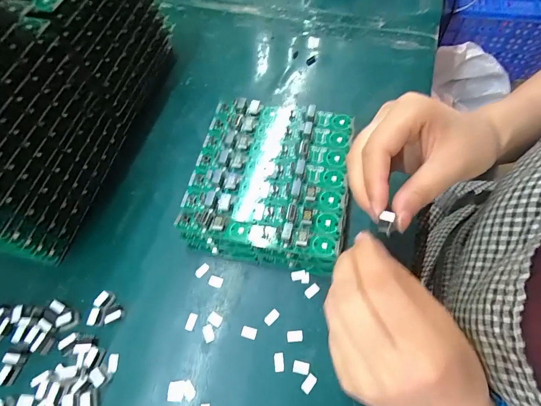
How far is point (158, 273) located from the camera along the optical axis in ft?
0.945

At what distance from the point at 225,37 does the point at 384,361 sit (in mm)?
416

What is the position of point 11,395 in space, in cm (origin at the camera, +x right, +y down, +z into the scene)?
(-19.3, 14.4, 24.6)

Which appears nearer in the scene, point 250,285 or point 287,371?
point 287,371

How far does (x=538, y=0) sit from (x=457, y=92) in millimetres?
325

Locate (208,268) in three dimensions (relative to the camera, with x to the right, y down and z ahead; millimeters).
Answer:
(-54, 57, 287)

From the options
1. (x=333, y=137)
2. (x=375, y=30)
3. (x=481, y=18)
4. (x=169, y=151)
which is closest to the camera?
(x=333, y=137)

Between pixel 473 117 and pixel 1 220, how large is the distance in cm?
35.2

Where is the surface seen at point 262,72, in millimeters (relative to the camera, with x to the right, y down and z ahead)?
(-9, -157, 396)

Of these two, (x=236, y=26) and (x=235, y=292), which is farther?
(x=236, y=26)

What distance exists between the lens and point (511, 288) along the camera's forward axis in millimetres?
172

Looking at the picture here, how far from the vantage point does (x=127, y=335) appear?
0.867 ft

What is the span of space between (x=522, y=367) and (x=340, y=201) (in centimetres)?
15.8

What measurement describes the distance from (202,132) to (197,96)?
2.23 inches

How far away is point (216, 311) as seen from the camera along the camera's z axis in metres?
0.270

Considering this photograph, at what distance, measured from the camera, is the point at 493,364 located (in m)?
0.179

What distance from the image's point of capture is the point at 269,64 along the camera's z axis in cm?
39.9

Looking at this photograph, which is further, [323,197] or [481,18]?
[481,18]

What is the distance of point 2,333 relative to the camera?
0.265m

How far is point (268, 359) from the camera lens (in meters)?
0.252

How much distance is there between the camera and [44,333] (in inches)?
10.35

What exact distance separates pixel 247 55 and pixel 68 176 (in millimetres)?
249

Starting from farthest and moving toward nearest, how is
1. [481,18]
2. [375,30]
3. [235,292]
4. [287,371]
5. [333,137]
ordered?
[481,18] → [375,30] → [333,137] → [235,292] → [287,371]
